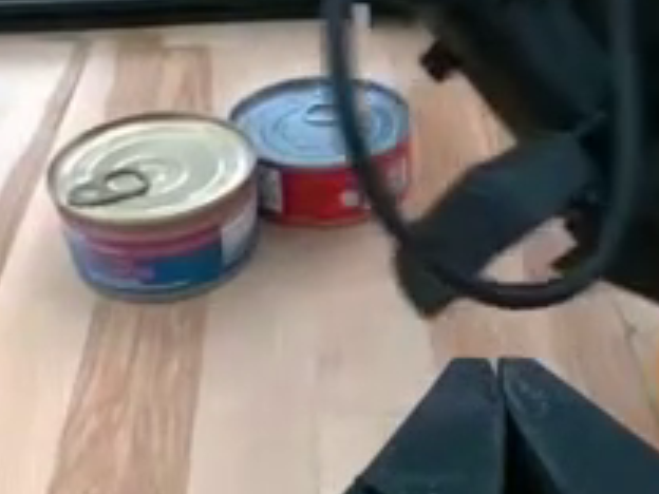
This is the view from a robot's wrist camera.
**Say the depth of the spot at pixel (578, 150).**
26.0 centimeters

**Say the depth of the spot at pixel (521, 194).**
24.3 centimeters

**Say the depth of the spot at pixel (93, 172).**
43.5 centimeters

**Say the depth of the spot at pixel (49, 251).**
46.0 centimeters

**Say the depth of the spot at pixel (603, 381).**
37.5 centimeters

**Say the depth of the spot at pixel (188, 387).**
38.5 centimeters

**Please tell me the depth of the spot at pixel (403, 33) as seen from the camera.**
62.3 centimeters

